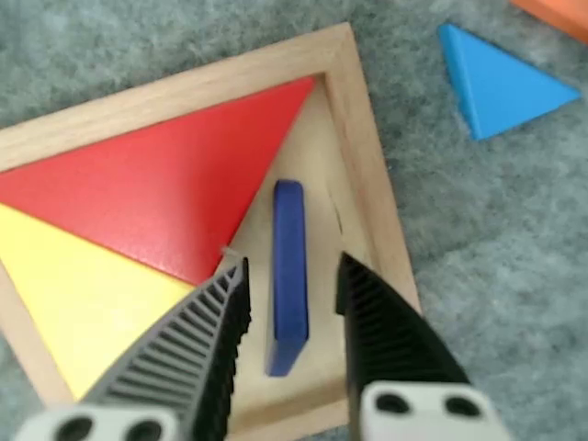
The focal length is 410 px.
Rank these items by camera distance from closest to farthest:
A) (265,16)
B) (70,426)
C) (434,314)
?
(70,426), (265,16), (434,314)

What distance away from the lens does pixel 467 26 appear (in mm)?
118

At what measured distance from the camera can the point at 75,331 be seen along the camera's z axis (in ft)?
0.441

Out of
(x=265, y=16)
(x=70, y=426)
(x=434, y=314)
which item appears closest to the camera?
(x=70, y=426)

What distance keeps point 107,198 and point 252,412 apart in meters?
0.088

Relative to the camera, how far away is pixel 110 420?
70mm

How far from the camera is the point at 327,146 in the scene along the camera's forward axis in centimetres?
12.6

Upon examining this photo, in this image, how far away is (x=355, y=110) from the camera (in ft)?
0.385

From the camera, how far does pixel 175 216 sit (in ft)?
0.413

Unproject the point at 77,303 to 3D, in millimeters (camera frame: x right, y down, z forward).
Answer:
(-69, 25, 132)

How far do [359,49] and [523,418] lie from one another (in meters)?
0.137

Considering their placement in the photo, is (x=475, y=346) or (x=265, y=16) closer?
(x=265, y=16)

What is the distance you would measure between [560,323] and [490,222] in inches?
1.76

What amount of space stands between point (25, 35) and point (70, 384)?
108mm

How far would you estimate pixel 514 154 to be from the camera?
0.124 metres

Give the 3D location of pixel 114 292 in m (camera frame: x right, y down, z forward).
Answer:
(-0.057, 0.022, 0.132)

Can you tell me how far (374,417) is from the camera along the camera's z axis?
0.071 meters

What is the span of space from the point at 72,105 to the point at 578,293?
0.168 metres

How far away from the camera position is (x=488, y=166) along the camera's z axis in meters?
0.125

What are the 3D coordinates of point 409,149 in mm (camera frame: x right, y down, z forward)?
(35, -23, 125)

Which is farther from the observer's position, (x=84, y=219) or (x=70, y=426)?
(x=84, y=219)

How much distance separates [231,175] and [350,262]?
43mm
